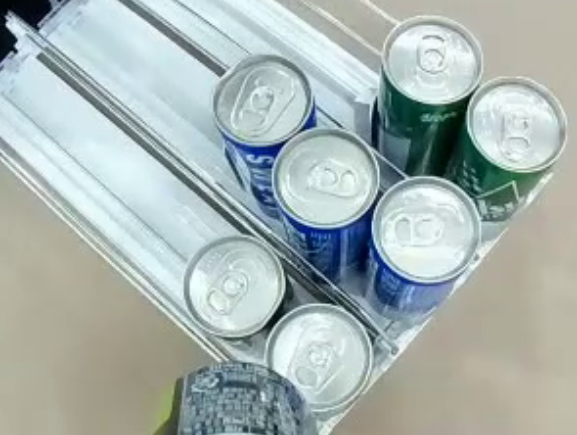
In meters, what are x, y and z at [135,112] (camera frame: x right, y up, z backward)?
(-0.111, 0.079, -0.510)

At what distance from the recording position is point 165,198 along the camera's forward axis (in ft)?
1.60

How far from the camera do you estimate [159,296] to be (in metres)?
0.47

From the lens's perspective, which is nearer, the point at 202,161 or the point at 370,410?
the point at 370,410

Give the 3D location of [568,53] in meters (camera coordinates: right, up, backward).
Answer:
(0.211, 0.128, -0.500)

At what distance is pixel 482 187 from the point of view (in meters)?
0.36

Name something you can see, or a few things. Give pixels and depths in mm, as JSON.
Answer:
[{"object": "dispenser", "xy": [100, 102], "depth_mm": 516}]

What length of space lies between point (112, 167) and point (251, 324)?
21.3cm

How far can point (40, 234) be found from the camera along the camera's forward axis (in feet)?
1.62

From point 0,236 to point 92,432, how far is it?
0.16 metres

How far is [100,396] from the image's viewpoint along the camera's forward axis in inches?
18.05

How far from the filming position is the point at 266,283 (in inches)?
13.59

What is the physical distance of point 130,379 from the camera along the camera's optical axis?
46.0 centimetres

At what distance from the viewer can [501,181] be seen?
1.151 feet

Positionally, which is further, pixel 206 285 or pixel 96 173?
pixel 96 173

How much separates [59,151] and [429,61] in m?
0.29

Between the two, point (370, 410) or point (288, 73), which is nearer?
point (288, 73)

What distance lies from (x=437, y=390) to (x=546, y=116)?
0.20 m
